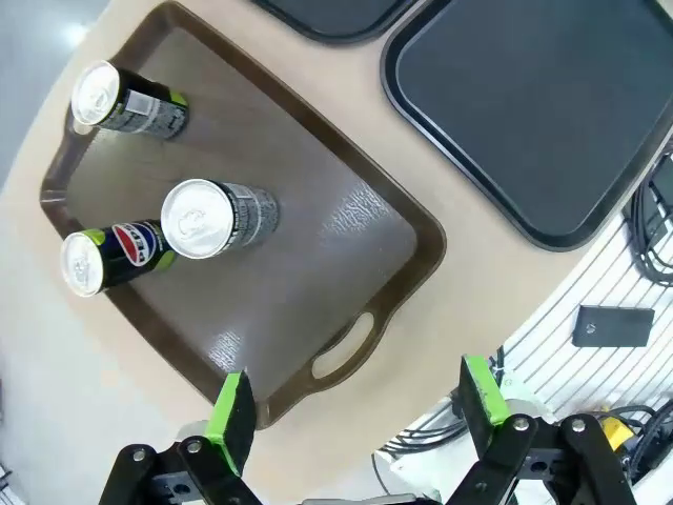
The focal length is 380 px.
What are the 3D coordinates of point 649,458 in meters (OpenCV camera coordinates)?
(0.558, 0.340, 0.469)

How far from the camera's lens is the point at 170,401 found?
1.330 feet

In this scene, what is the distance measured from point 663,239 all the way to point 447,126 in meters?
0.431

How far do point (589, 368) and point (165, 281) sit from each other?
60.5 centimetres

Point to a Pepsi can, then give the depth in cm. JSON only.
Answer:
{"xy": [110, 254], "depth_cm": 25.8}

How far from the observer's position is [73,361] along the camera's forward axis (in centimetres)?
41.2

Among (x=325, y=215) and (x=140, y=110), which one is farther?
(x=325, y=215)

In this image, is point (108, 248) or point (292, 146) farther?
point (292, 146)

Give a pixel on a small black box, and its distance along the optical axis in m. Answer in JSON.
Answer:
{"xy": [612, 327], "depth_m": 0.478}

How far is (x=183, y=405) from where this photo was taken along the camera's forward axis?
1.328 ft

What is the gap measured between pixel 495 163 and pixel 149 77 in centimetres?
36.0

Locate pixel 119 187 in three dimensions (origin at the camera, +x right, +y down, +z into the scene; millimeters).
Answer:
(-243, -91, 355)

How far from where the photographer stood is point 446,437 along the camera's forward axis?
492 millimetres

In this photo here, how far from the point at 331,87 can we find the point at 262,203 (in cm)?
12.7

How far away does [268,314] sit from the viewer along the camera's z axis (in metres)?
0.367

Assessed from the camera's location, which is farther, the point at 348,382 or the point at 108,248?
the point at 348,382

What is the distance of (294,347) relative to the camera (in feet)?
1.221

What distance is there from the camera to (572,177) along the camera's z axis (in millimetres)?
314

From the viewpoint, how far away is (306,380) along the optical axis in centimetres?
36.2
